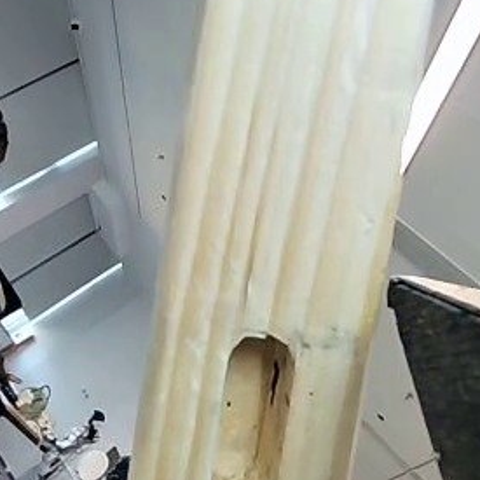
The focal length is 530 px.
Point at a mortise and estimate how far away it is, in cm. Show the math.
Pixel: (259, 369)
Opposite edges: (221, 421), (283, 428)
Apparent size = √((283 - 221)² + (428 - 421)²) = 62 px
Real size ≈ 1.0 cm
Depth = focal length · real size / apparent size = 530 · 1.0 / 62 = 8.5 cm
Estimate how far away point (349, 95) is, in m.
0.081
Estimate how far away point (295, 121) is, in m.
0.081
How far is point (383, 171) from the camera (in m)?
0.083
